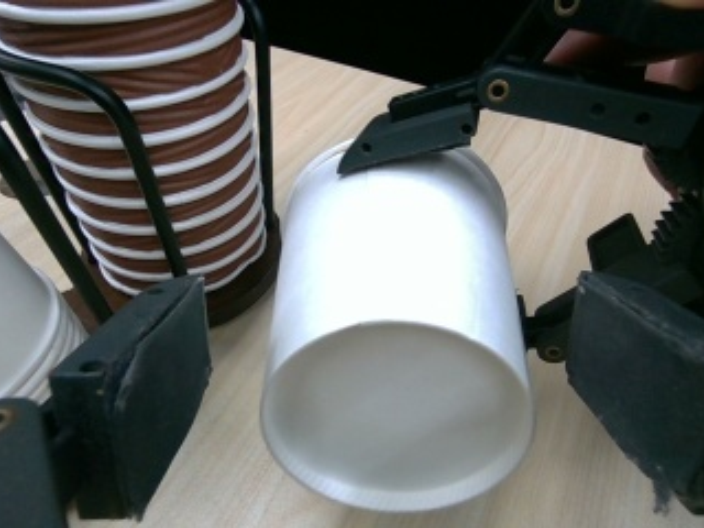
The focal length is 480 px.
Camera distance of the white cup near (397, 353), in millimeters?
roughly 79 mm
How far from the camera would you say the surface at (643, 399) is, in millimeters?
roughly 89 mm
How far off is the surface at (227, 412) from whoever took this picture, in millimeters?
roughly 205 mm
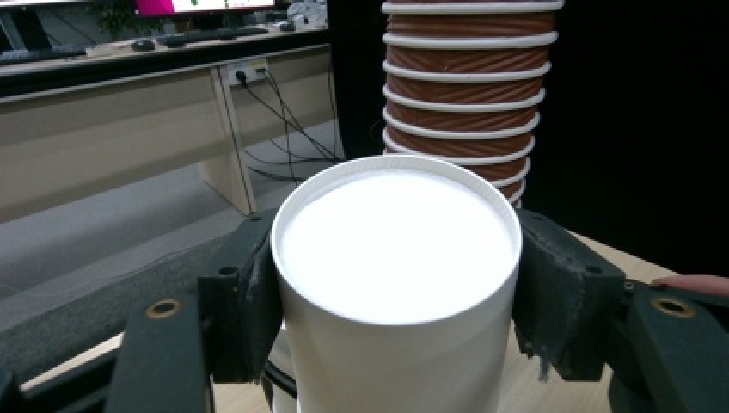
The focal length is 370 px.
Camera distance of the desk near (110, 136), in millimeters?
roughly 1274 mm
How far from the camera would you say the surface at (236, 18) is, in millimeters?
roughly 1760 mm
How far off is the surface at (595, 348) from whoever took this picture, in millimeters?
roughly 72 mm
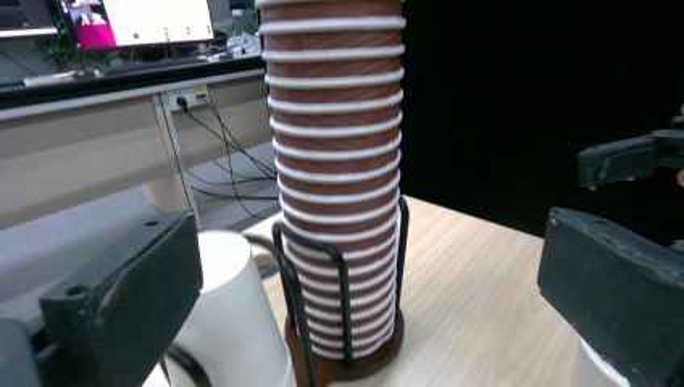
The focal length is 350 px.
Camera distance of the monitor near (137, 20), in millimeters?
roughly 1532 mm
How far from the camera would you say the surface at (246, 178) is, in millimeters?
roughly 2099 mm
How far off is the surface at (173, 173) from whoever took this picture, in millimeters?
roughly 1520 mm
